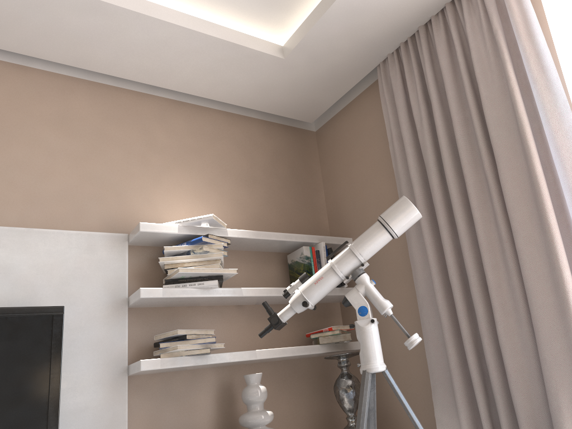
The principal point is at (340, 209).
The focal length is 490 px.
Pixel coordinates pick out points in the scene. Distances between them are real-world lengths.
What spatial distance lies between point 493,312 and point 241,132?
6.58 feet

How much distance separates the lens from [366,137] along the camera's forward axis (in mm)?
3178

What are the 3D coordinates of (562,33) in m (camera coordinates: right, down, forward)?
(0.94, -0.74, 2.08)

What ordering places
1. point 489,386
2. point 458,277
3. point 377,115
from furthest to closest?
point 377,115
point 458,277
point 489,386

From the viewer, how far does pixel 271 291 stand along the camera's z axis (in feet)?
8.87

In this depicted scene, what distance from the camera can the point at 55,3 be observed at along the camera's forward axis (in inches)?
87.6

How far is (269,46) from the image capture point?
2.79 meters

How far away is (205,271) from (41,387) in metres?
0.82

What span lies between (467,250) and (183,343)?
1.39 meters

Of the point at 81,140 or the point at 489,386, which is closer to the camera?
the point at 489,386

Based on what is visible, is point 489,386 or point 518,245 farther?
point 489,386

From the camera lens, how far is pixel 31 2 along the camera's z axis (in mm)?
2202

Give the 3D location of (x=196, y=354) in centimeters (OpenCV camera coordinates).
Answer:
(-68, 68, 232)

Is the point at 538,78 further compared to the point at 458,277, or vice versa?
the point at 458,277

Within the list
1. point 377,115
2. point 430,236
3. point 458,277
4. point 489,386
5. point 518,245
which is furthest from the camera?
point 377,115

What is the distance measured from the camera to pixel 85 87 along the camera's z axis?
2730mm

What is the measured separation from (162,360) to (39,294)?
0.62 meters

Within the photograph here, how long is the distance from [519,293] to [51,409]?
1.94 m

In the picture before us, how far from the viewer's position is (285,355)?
262 cm

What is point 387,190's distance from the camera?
9.74 ft

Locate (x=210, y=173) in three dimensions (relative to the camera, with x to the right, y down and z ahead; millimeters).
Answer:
(-791, -222, 3011)

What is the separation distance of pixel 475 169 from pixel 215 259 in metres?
1.36

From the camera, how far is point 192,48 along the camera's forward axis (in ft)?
8.65
